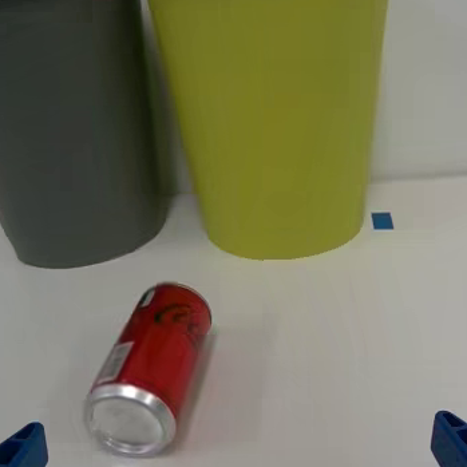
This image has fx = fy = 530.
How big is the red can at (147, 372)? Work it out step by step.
Real size ~ 11.3 cm
Endpoints: (117, 453), (180, 285)
Size in the image = sqrt((180 - 117)**2 + (453 - 285)**2) = 179 px
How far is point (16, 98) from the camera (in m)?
0.404
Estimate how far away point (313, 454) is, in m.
0.288
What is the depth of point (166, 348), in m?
0.303
